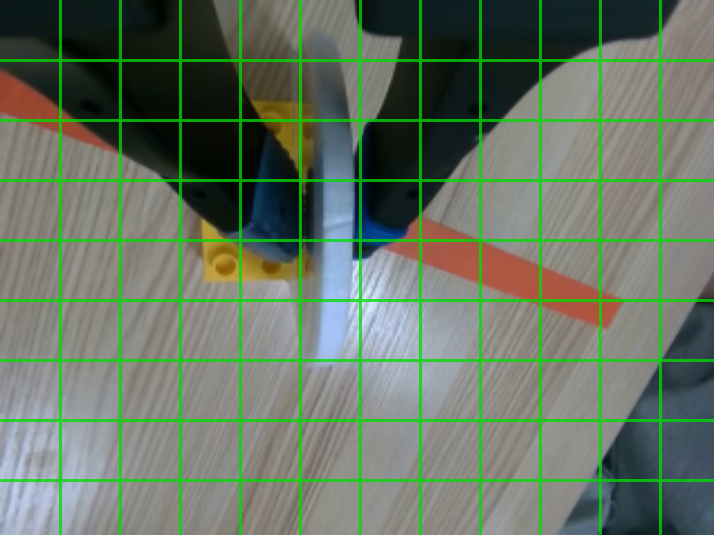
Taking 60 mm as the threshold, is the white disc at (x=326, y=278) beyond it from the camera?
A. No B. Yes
B.

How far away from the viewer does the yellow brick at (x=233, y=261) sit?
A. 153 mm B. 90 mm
A.

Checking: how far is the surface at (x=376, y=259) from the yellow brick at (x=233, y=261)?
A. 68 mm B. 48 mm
A.

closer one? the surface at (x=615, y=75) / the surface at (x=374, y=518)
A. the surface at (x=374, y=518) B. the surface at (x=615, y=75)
B.

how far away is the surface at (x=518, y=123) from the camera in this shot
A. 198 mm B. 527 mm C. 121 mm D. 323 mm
A.

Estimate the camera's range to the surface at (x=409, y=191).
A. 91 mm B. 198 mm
A.

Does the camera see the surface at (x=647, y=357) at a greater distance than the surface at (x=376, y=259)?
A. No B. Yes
B.

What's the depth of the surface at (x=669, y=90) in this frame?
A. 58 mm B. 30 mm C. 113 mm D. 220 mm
D.

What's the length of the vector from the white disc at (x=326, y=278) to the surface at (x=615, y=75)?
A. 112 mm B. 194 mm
B.

